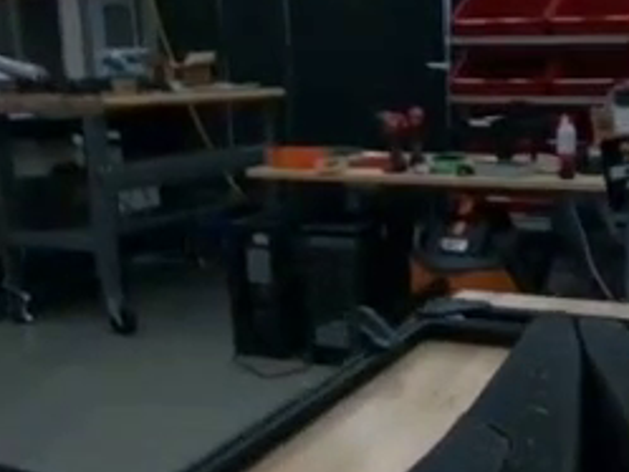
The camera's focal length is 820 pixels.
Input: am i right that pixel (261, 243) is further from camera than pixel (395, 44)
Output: No
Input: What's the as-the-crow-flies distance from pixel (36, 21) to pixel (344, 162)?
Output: 2.78 metres
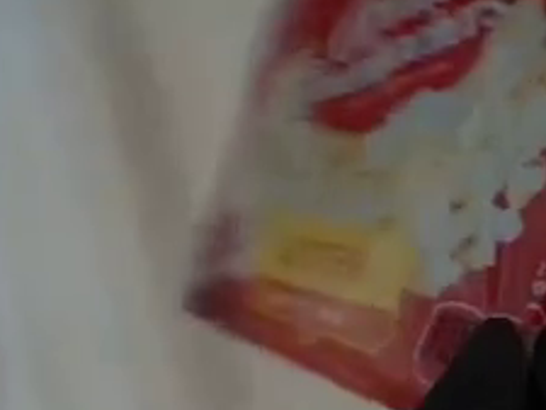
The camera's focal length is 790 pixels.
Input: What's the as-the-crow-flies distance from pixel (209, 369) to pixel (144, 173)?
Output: 0.07 metres
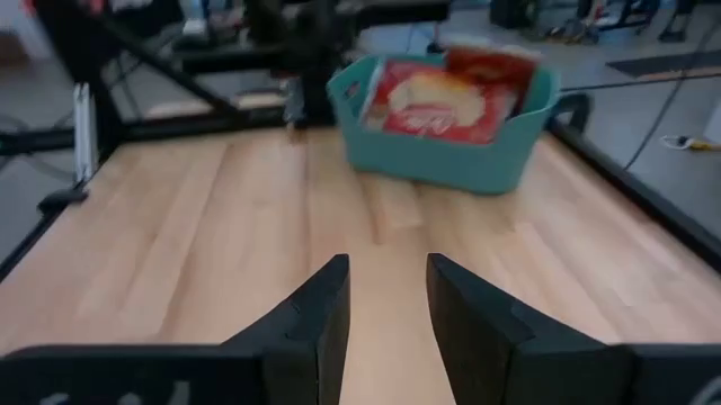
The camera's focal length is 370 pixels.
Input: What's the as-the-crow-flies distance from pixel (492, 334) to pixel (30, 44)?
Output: 5.07 metres
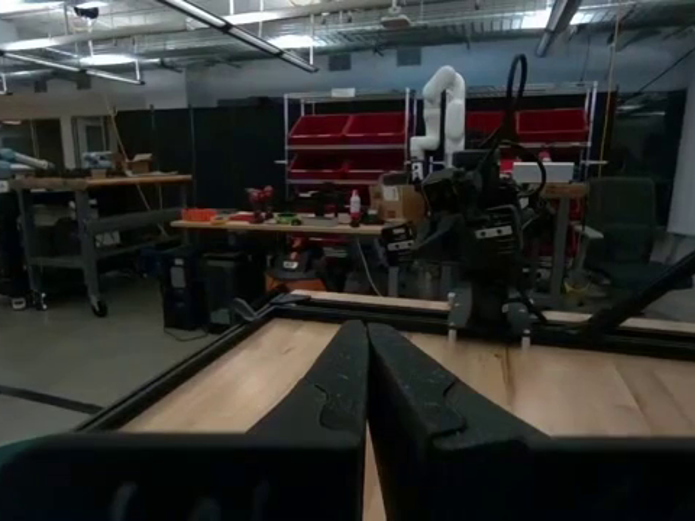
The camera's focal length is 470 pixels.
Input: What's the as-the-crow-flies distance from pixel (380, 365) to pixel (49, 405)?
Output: 2.67 metres
